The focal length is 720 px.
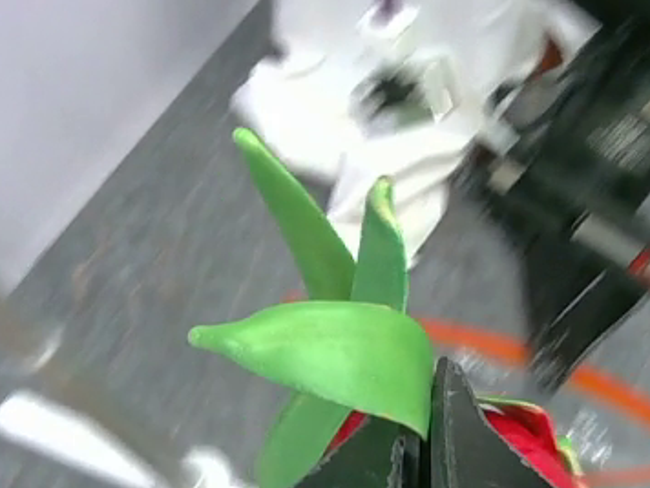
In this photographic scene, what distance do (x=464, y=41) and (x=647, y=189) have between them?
1.182 feet

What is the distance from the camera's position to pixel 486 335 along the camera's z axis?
0.605 meters

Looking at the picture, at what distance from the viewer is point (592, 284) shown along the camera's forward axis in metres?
0.314

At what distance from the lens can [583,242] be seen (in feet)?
0.972

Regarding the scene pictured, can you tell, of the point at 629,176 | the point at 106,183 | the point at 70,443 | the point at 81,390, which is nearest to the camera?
the point at 629,176

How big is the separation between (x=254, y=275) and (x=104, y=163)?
224 millimetres

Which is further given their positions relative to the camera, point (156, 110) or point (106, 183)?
point (156, 110)

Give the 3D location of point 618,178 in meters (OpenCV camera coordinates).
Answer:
(0.123, -0.028, 0.290)

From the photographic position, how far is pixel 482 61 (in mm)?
615

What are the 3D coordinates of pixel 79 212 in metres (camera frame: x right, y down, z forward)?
(-0.244, -0.030, 0.769)

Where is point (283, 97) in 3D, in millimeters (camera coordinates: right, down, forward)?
(-39, -148, 754)

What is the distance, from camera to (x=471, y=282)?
63.9cm

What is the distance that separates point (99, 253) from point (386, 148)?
29.7cm

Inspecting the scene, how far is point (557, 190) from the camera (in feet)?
0.952

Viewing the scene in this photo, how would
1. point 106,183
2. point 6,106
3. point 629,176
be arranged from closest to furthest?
1. point 629,176
2. point 6,106
3. point 106,183

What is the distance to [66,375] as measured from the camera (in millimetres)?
372

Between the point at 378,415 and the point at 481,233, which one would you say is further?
the point at 481,233

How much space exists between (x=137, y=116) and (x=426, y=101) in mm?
570

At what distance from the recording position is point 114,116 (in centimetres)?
79.1

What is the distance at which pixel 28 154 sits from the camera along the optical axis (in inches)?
28.10

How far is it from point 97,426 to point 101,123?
1.441 ft

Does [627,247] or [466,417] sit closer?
[466,417]

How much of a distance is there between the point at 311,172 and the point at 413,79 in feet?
1.385
